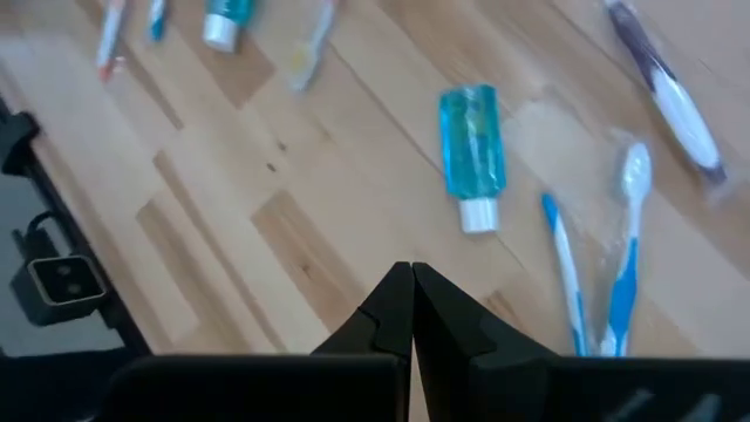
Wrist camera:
**Question:** 0.94 cm wide hole, the white cap at (481, 215) pass or not
(A) No
(B) Yes
**Answer:** (A) No

**Question:** How far from the camera would you say the toothbrush at (636, 171) is?
(A) 21.4 cm
(B) 31.2 cm
(C) 14.7 cm
**Answer:** (A) 21.4 cm

**Question:** For this image, determine the depth of the white cap at (481, 215).
(A) 23.3 cm
(B) 12.8 cm
**Answer:** (A) 23.3 cm

